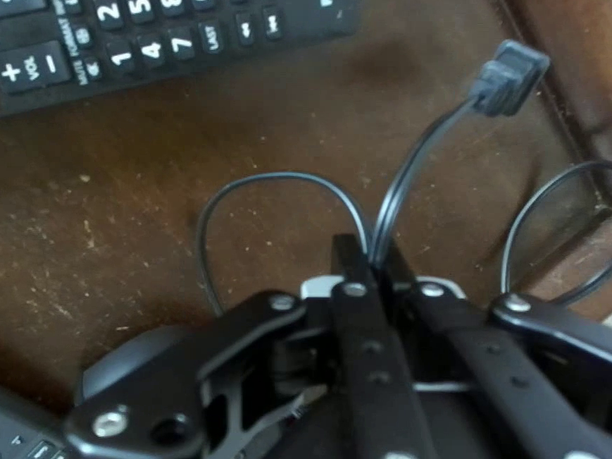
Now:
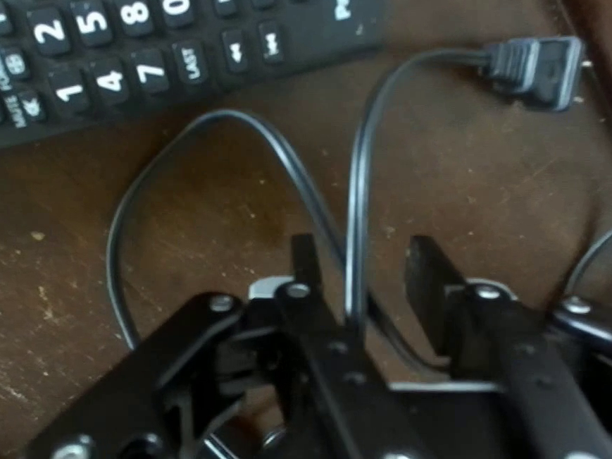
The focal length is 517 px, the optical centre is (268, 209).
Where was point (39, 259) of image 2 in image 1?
[85, 198]
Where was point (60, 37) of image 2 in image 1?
[116, 16]
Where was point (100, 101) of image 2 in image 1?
[143, 65]
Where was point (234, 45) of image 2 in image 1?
[244, 24]
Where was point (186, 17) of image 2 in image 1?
[209, 3]
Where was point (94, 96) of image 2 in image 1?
[139, 62]
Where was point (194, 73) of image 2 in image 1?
[214, 45]
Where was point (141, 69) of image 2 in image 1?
[174, 41]
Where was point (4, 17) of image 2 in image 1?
[76, 0]
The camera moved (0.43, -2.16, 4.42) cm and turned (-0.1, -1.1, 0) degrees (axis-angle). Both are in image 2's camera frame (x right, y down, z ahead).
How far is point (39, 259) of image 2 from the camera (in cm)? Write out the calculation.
In image 1: (85, 198)
Lens distortion: small
Corrected for the turn = (85, 198) rotated by (0.1, 1.1, 0) degrees = (96, 197)
Shift in y = 197 - 259 = -62 px
Pixels from centre = 197 - 209 = -12 px
Depth = (focal length * move down - pixels from centre * move ahead) / shift = (517 * (-2.16) - (-12) * 4.42) / (-62) = (-1116.72 - (-53.04)) / (-62) = -1063.68 / (-62) = 17.2 cm
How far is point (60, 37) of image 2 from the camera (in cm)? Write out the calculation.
In image 1: (116, 16)
Lens distortion: small
Corrected for the turn = (116, 16) rotated by (0.1, 1.1, 0) degrees = (127, 16)
Shift in x = 127 - 60 = 67 px
Pixels from centre = 127 - 268 = -141 px
Depth = (focal length * move right - pixels from centre * move ahead) / shift = (517 * 0.43 - (-141) * 4.42) / 67 = (222.31 - (-623.22)) / 67 = 845.53 / 67 = 12.6 cm
